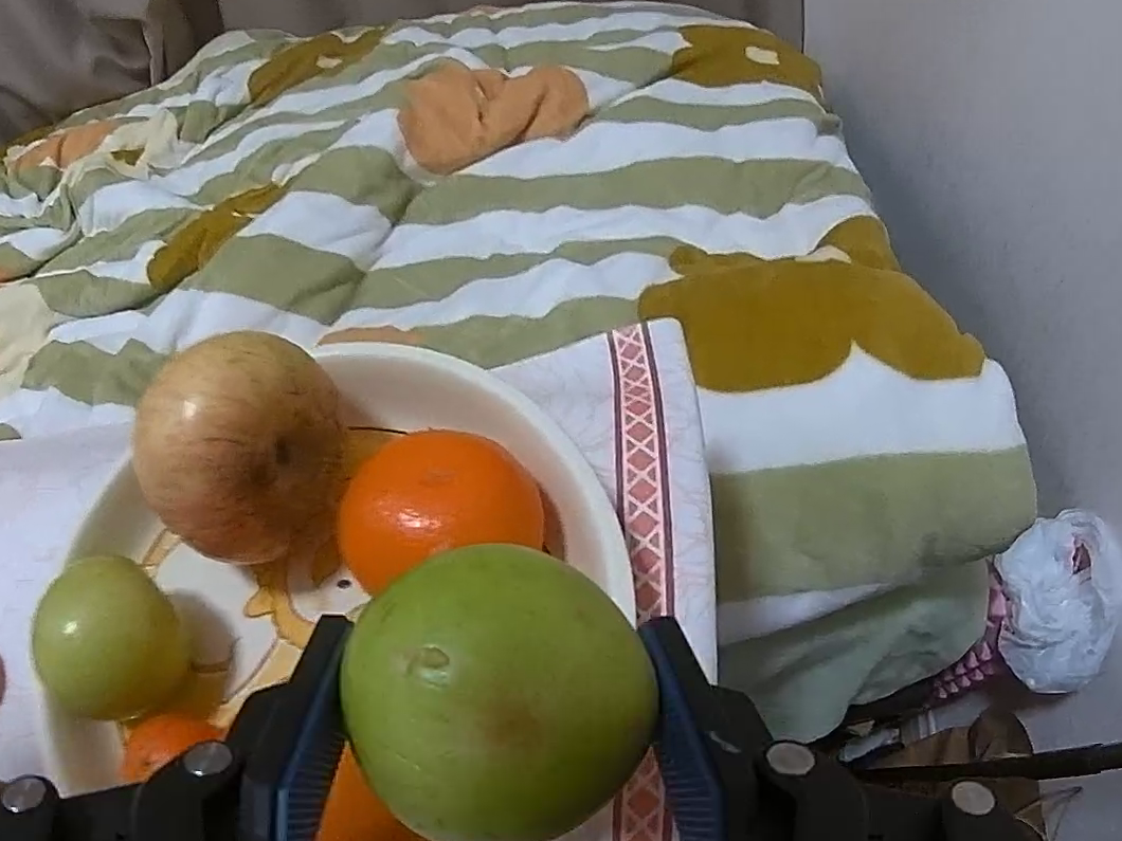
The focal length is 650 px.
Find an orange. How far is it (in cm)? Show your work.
Position in the image: (435, 491)
Edges: (336, 528), (530, 476)
Size in the image = sqrt((530 - 336)^2 + (528 - 476)^2) = 201 px
Actual size: about 5.7 cm
Distance from the camera = focal length * actual size / size in the image = 650 * 5.7 / 201 = 18.4 cm
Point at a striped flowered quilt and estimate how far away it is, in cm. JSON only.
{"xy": [500, 186], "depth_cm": 63.0}
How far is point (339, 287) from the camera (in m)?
0.571
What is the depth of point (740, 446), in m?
0.339
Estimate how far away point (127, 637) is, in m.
0.164
